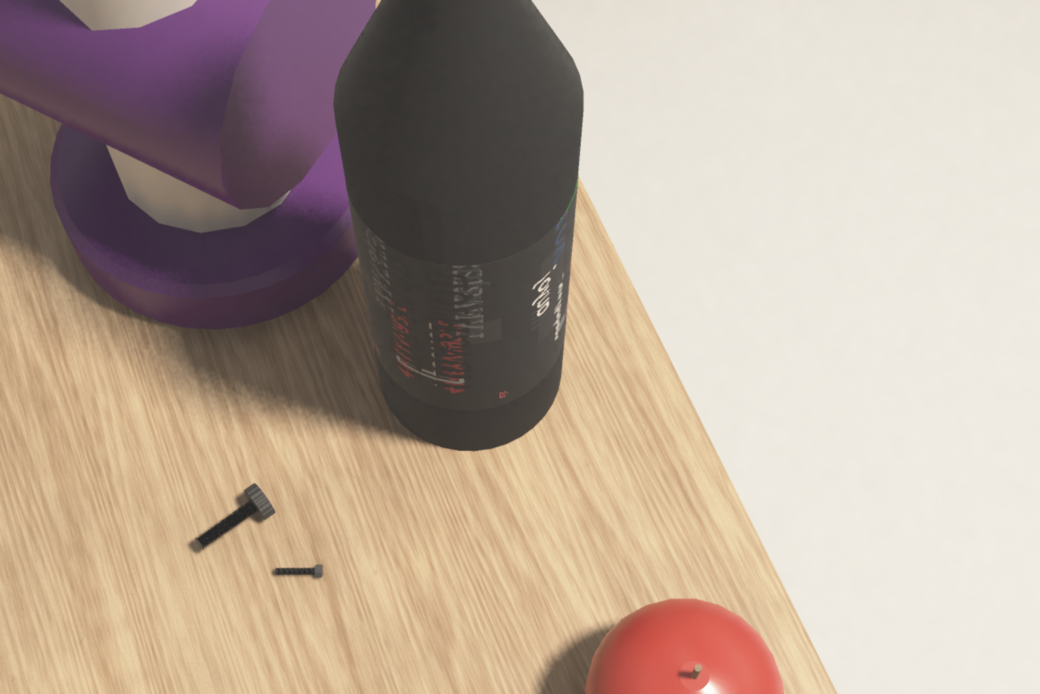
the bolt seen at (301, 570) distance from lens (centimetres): 57
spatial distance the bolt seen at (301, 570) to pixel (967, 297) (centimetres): 119
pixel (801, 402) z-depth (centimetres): 155
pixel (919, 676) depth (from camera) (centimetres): 142
